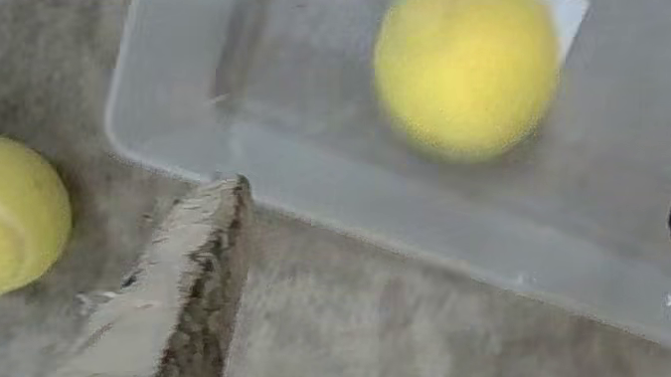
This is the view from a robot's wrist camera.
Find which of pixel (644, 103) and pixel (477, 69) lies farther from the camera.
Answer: Pixel (644, 103).
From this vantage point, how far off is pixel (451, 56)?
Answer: 23.4 cm.
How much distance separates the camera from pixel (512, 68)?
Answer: 23.6 cm.
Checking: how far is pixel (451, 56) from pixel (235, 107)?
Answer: 11.2 cm.
